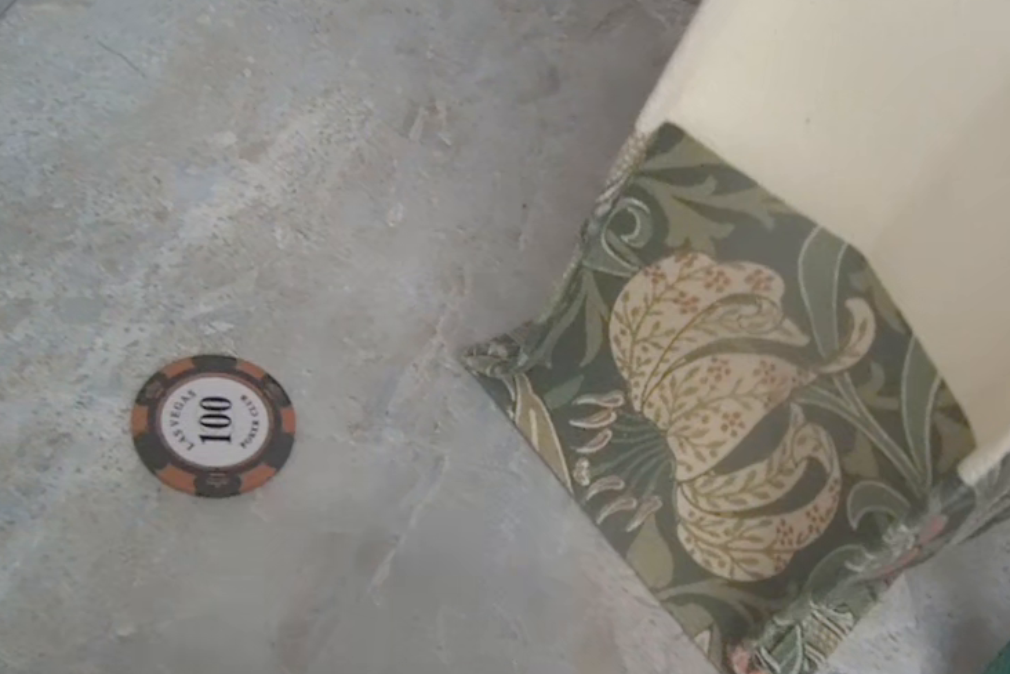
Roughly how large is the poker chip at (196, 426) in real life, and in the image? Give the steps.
Physical span: about 3.9 cm
Opposite edges: (130, 426), (295, 426)
Span in pixels = 295 - 130 = 165 px
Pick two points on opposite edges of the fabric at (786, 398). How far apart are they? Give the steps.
Physical span: about 9.1 cm
Opposite edges: (636, 574), (882, 287)
Span in pixels = sqrt((882 - 636)^2 + (574 - 287)^2) = 378 px
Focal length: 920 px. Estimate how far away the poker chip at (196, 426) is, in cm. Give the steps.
Distance from the camera = focal length * physical span / span in pixels = 920 * 3.9 / 165 = 21.7 cm
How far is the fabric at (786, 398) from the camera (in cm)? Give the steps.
Distance from the camera = focal length * physical span / span in pixels = 920 * 9.1 / 378 = 22.1 cm
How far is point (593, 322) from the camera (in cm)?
23.4
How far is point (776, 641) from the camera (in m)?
0.225
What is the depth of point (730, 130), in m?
0.196
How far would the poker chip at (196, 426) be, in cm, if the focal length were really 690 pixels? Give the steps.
Distance from the camera = focal length * physical span / span in pixels = 690 * 3.9 / 165 = 16.3 cm
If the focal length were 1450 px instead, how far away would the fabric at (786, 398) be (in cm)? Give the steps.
Distance from the camera = focal length * physical span / span in pixels = 1450 * 9.1 / 378 = 34.9 cm
